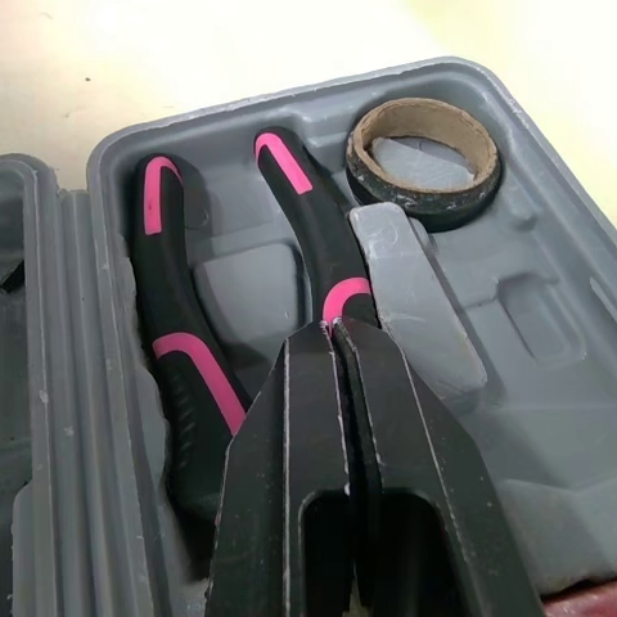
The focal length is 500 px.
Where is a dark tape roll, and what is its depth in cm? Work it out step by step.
Position in the image: (445, 208)
Edges: (353, 131), (494, 190)
Size in pixels = sqrt((494 - 353)**2 + (190 - 131)**2) = 153 px
Physical size ~ 4.1 cm
Distance from the camera = focal length * physical size / size in pixels = 500 * 4.1 / 153 = 13.4 cm
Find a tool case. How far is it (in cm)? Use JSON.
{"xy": [19, 453], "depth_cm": 10.9}
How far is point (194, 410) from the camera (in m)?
0.099
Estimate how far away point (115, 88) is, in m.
0.183
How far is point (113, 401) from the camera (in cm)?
9.6
